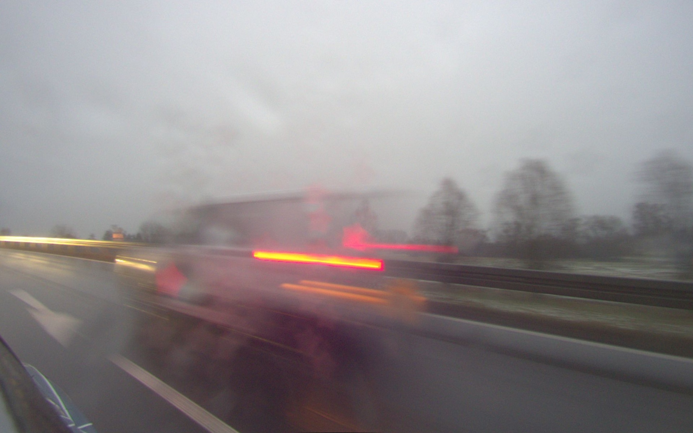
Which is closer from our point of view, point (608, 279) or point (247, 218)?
point (247, 218)

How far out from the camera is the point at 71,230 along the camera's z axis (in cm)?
4426

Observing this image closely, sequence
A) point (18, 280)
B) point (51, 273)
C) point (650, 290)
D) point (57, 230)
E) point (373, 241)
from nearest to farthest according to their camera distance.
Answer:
point (373, 241)
point (650, 290)
point (18, 280)
point (51, 273)
point (57, 230)

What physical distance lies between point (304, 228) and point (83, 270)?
11.8 m

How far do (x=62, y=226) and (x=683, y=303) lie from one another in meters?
54.9

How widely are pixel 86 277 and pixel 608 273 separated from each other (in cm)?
1171

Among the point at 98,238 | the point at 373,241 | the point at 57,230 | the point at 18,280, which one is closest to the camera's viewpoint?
the point at 373,241

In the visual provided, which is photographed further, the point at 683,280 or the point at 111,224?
the point at 111,224

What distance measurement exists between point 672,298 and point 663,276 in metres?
0.24

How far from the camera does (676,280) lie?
3.99m

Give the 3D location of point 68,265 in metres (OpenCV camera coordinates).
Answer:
(-9.88, 1.77, 13.02)

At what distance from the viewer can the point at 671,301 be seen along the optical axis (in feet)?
13.2

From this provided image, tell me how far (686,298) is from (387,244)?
3756 millimetres

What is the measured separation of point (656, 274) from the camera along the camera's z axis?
4102 mm

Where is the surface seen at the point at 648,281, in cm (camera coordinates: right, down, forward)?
(355, 75, 417)

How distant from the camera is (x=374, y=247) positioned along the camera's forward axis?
285 cm

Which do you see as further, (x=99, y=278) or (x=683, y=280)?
(x=99, y=278)

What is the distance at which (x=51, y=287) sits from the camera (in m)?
8.35

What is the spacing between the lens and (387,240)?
2.79 metres

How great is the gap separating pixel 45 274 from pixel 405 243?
492 inches

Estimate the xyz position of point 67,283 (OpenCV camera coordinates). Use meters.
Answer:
(-6.75, 1.64, 8.89)

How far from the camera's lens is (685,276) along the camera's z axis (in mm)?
3986

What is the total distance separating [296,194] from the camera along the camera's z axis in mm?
3534
